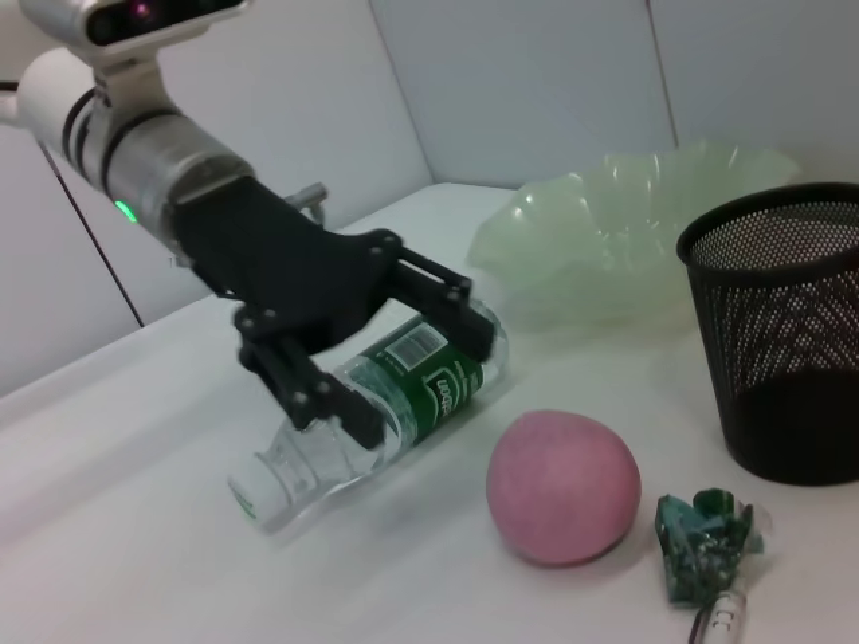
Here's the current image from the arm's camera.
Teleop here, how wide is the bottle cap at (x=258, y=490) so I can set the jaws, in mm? 24 mm.
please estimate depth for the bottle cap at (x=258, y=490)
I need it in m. 0.421 m.
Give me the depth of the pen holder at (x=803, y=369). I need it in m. 0.320 m.
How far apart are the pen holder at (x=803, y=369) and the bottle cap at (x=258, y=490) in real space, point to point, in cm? 26.5 cm.
